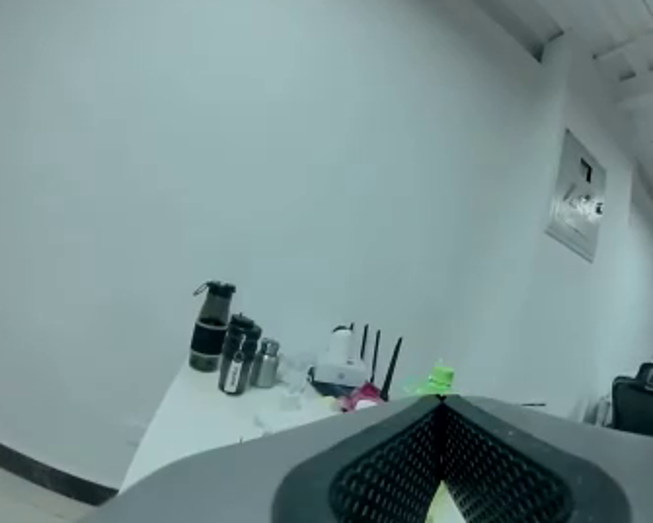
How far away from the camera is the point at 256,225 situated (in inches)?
40.20

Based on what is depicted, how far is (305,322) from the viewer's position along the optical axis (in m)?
1.065

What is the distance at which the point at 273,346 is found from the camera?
888mm

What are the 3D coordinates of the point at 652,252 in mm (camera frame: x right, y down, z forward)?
(3065, -74, 1695)

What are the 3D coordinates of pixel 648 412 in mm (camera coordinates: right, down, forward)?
(1537, 834, 806)

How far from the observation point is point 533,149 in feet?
3.750

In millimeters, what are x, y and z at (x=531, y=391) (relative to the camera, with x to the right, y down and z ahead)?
(885, 621, 1057)

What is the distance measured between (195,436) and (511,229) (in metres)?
1.326

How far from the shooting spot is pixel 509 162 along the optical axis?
119.9 cm

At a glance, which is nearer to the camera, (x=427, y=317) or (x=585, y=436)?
(x=585, y=436)

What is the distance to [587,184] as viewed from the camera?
3.571 feet

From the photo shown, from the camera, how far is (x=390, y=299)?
1.120 meters

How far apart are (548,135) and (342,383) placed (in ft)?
4.696

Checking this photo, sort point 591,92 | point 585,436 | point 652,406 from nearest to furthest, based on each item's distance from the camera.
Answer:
point 585,436, point 652,406, point 591,92

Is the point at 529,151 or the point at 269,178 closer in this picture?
the point at 269,178

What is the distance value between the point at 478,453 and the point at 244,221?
3.309ft

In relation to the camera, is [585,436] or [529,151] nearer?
[585,436]

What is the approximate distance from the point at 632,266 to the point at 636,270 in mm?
120

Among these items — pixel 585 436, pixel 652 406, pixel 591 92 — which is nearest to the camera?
pixel 585 436

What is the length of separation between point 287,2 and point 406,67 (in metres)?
0.542

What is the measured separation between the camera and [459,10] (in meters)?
1.111

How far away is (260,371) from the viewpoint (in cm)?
87.0

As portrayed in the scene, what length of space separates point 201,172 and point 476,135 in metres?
1.121
